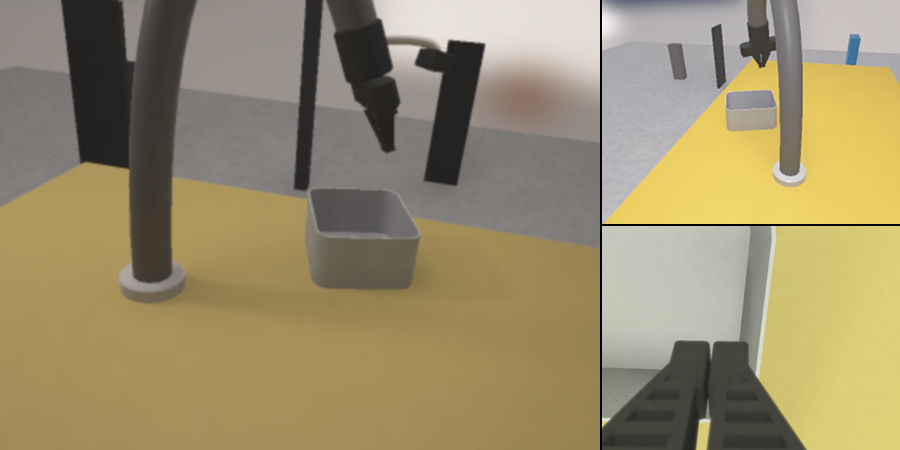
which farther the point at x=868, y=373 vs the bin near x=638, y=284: The point at x=868, y=373.
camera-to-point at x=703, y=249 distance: 292 mm.
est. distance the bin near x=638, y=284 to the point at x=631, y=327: 37 mm.
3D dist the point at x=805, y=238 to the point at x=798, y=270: 28 mm.
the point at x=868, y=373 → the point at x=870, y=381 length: 10 mm.
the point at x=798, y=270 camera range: 313 mm.
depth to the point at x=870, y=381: 363 mm.
